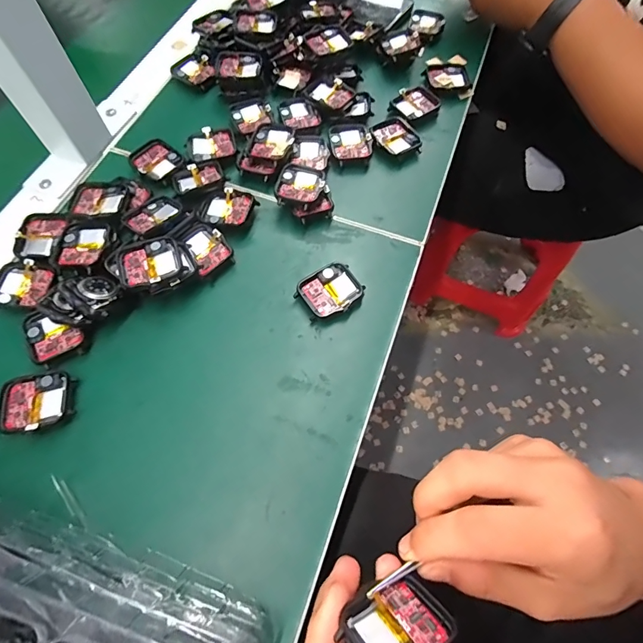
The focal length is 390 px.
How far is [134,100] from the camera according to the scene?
38.9cm

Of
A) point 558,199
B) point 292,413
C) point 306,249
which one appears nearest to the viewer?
point 292,413

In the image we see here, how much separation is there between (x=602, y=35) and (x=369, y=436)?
2.706ft

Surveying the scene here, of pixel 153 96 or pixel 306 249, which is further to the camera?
pixel 153 96

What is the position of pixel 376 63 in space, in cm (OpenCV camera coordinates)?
(5.8, -27.3, 41.6)

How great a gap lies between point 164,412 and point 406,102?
35.5 cm

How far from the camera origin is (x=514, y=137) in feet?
1.976

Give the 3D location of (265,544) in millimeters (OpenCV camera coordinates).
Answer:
(-34, 135, 238)

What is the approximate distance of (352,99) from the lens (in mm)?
377

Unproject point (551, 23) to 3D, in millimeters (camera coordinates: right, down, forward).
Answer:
(224, -290, 383)

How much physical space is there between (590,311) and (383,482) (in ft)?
3.640

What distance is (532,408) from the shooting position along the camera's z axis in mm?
1006

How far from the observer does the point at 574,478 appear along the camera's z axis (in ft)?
0.574

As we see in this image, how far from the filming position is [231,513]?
24.6cm

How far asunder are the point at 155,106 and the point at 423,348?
0.863 metres

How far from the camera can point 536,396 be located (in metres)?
1.024

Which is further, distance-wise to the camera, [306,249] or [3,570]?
[306,249]

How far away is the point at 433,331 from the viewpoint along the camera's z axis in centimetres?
110.0

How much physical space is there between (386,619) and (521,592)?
0.067m

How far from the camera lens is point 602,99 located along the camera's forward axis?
38.6 cm

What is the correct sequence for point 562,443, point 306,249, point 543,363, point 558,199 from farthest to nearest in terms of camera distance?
point 543,363
point 562,443
point 558,199
point 306,249

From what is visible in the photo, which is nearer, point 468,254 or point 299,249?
point 299,249

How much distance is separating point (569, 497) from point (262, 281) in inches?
9.23
